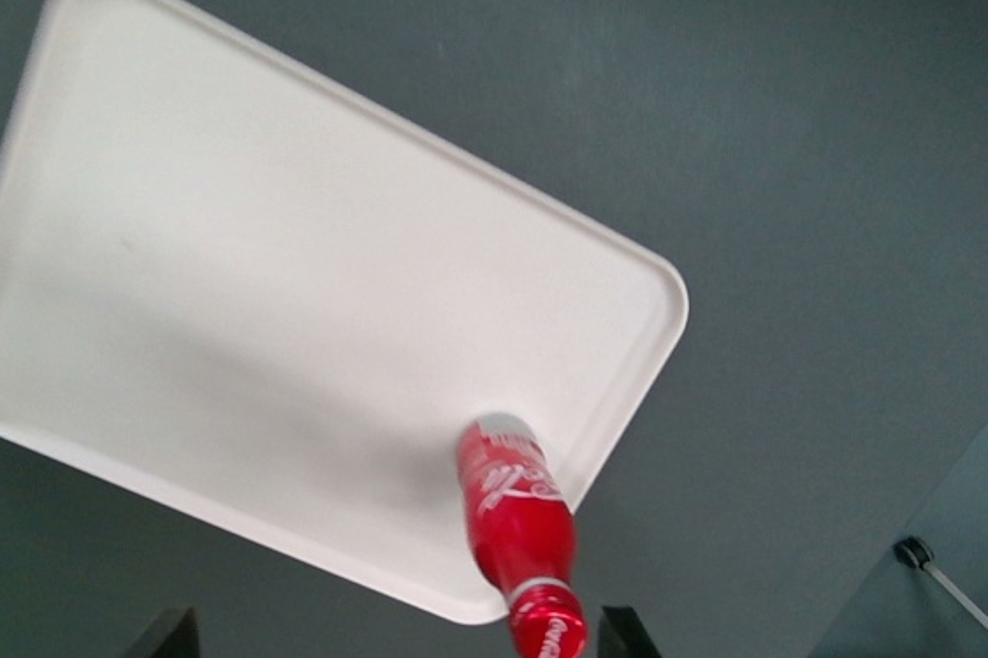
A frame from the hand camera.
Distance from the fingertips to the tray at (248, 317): 23 cm.
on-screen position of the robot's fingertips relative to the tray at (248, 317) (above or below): Below.
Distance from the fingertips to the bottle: 12 cm.
